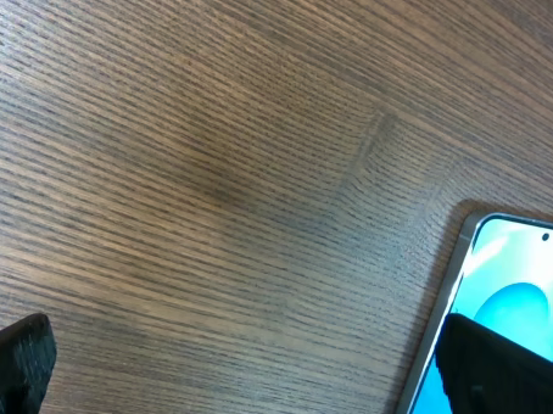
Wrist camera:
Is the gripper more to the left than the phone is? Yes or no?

yes

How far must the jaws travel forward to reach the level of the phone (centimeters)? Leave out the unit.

6.1

